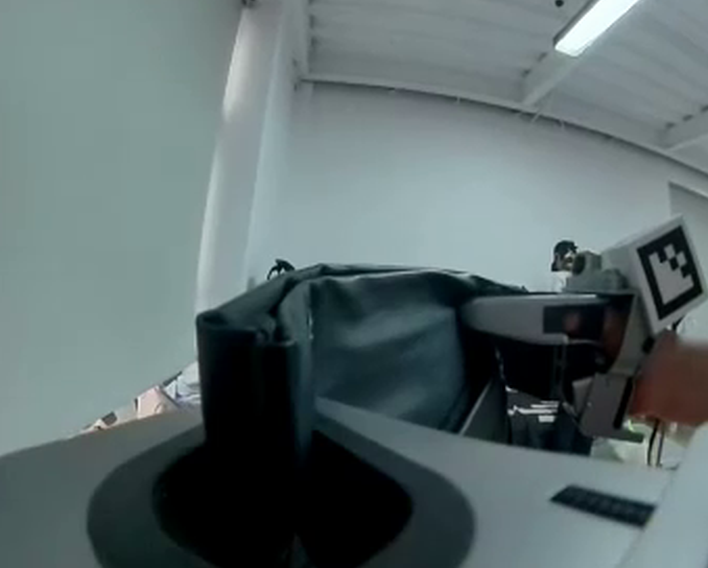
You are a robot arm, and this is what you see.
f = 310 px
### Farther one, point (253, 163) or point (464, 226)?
Point (464, 226), I'd say.

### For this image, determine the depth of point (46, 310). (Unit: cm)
Estimated at 47 centimeters.

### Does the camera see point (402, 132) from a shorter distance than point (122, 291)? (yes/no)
no

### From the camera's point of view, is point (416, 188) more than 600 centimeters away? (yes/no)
no

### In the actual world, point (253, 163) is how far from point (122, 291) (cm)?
About 92 centimeters.

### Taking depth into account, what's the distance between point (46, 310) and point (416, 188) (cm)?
Best guess: 262 centimeters.

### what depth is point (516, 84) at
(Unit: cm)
The camera is 256 centimeters from point (516, 84).

